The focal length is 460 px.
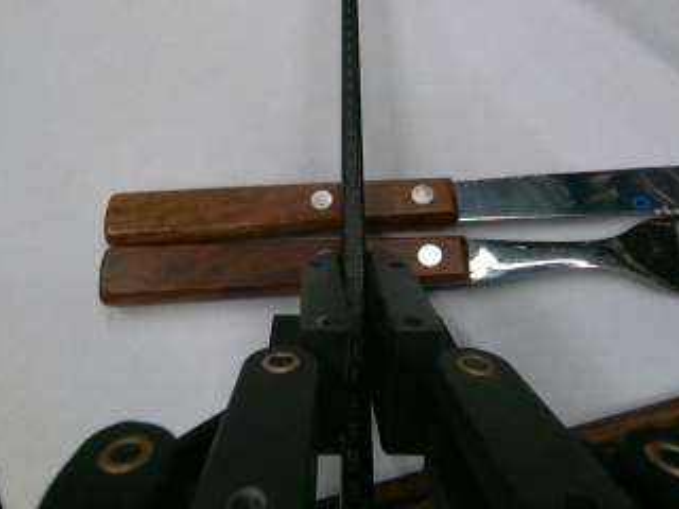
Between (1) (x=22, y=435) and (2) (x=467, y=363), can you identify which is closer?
(2) (x=467, y=363)

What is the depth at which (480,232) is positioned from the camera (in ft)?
0.434

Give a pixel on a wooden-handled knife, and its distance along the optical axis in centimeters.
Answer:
(228, 213), 12.3 centimeters

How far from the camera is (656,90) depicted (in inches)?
5.95

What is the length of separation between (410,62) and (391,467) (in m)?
0.126

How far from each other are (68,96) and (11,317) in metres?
0.079

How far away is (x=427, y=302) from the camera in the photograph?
8.1 cm

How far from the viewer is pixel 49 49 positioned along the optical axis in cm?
16.2

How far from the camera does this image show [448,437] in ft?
0.215

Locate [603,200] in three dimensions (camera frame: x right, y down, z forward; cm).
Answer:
(7.2, -1.5, 13.1)

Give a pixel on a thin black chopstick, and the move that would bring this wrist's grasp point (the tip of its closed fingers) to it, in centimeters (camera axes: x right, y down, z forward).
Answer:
(349,128), offset (0.2, -3.9, 0.5)

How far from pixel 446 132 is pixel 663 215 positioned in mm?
63

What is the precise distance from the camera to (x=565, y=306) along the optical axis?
124mm

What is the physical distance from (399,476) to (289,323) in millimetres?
37

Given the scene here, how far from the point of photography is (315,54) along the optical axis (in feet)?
0.521

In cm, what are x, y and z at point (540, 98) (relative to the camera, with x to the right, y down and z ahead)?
(6.3, -4.9, 15.0)

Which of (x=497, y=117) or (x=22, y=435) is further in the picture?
(x=497, y=117)

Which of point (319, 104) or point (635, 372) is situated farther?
point (319, 104)

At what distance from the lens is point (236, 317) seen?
0.404ft
